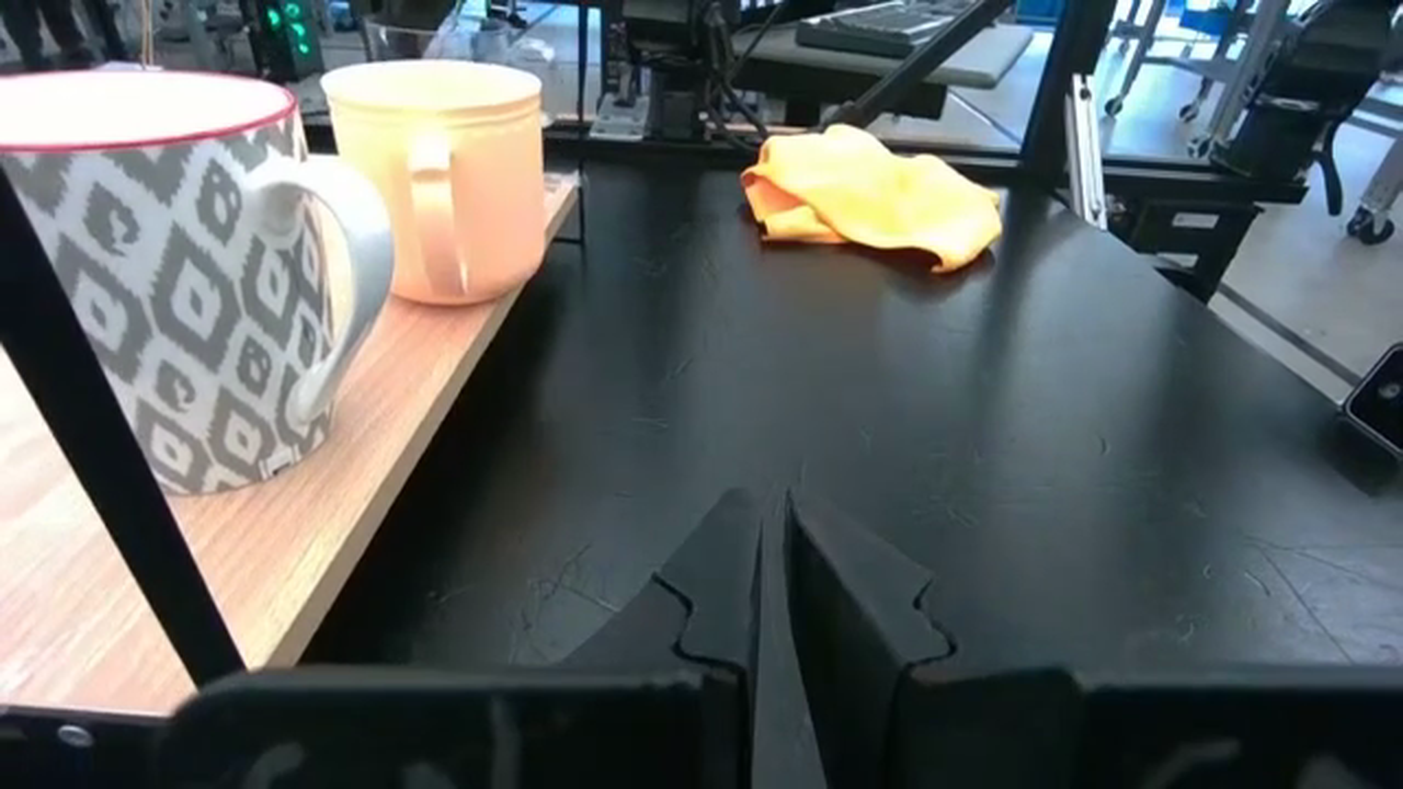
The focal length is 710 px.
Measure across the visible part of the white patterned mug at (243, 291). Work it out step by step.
Real span: about 10.2 cm
Endpoints: (135, 73), (319, 442)
Span in the image = sqrt((319 - 135)^2 + (442 - 73)^2) = 412 px
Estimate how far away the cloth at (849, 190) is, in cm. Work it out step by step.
Real span: about 20.5 cm
Endpoints: (747, 170), (1001, 220)
Span in the image = sqrt((1001 - 747)^2 + (220 - 170)^2) = 259 px
Depth = focal length * real span / span in the image = 710 * 20.5 / 259 = 56.2 cm
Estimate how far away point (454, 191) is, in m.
0.27
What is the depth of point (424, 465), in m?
0.30
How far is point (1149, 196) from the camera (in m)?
0.74
